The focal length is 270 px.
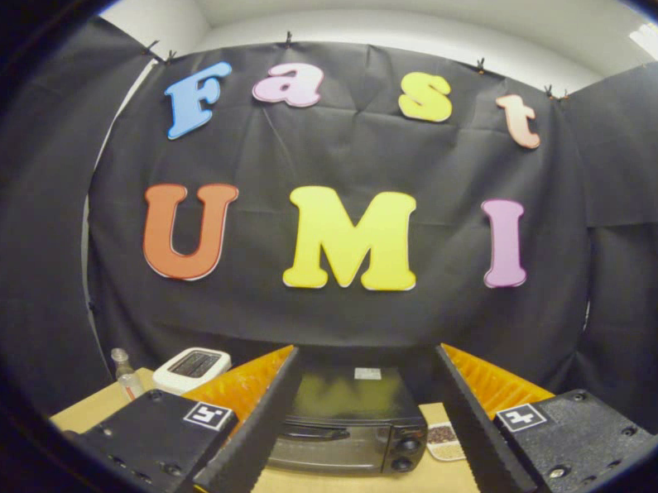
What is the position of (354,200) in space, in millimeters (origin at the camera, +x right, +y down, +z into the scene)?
(67, -141, 703)

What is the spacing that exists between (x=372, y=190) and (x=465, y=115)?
485 millimetres

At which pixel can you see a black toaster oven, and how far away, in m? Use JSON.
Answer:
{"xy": [349, 428], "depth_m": 0.266}

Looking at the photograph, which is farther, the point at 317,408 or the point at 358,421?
the point at 317,408

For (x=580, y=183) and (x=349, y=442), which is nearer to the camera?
(x=349, y=442)

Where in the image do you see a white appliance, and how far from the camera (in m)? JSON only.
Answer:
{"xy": [192, 367], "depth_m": 0.457}

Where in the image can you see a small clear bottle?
(124, 374)

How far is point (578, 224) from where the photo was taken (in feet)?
2.079

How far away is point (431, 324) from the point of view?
0.650 meters

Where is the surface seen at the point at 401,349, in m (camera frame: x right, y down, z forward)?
(0.184, 0.316, 0.641)

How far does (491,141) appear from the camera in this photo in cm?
69.3

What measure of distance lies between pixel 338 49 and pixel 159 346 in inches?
51.49

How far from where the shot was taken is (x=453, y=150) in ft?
2.334

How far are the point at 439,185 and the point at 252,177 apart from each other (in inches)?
21.00

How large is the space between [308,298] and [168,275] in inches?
16.38

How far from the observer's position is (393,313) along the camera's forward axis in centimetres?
65.7

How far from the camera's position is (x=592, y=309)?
0.568 meters

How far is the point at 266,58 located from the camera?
28.98 inches

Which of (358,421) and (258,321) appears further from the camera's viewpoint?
(258,321)

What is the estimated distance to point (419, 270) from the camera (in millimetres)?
674
